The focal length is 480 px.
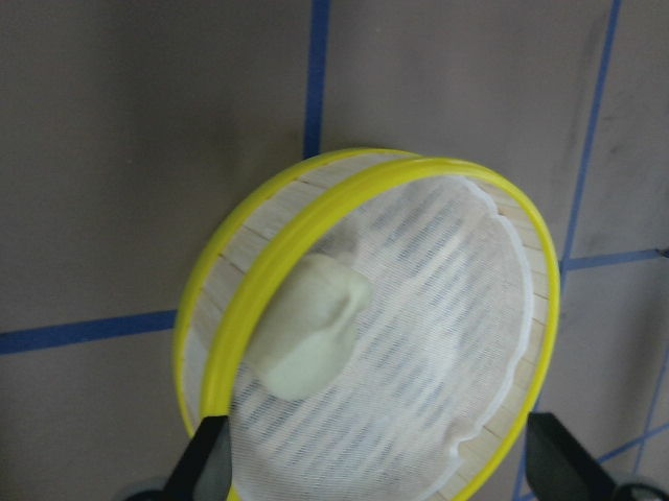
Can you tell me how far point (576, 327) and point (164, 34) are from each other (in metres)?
0.401

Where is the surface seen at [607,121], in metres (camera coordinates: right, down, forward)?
(0.210, -0.100, 0.376)

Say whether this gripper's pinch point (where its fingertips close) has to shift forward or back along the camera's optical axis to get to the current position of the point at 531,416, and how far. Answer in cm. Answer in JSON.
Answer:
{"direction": "back", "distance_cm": 1.8}

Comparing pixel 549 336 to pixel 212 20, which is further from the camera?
pixel 549 336

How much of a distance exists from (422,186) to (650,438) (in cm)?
55.0

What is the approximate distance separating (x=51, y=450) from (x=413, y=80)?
0.861 ft

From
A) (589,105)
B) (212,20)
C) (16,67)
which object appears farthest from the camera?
(589,105)

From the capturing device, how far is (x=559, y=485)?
0.404 ft

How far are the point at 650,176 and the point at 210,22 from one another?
0.402 meters

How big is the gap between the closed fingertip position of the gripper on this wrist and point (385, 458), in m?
0.158

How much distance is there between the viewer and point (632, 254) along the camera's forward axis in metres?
0.451

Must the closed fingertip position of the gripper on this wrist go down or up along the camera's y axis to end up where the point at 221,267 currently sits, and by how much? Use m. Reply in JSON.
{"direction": "up", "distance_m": 0.050}

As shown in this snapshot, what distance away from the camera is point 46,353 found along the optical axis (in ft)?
0.694

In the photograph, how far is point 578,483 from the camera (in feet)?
0.372

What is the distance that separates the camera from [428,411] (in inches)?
12.25

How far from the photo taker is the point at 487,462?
0.304 m

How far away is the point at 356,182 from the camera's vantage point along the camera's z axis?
0.654ft

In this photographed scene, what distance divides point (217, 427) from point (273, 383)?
96mm

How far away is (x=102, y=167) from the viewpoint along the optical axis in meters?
0.203

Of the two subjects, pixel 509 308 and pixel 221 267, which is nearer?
pixel 221 267

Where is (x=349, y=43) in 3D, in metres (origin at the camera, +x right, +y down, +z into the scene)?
(0.005, -0.105, 0.246)

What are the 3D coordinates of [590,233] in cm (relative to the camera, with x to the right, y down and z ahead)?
(21.0, -1.4, 40.4)

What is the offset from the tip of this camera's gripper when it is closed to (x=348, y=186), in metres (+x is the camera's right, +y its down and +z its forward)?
(-0.008, -0.084, 0.038)

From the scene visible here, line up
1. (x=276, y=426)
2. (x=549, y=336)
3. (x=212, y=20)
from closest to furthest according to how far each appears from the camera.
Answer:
(x=212, y=20), (x=276, y=426), (x=549, y=336)

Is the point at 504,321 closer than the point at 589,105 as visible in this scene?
Yes

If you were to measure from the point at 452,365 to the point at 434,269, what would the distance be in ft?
0.236

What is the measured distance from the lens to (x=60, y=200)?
0.198 meters
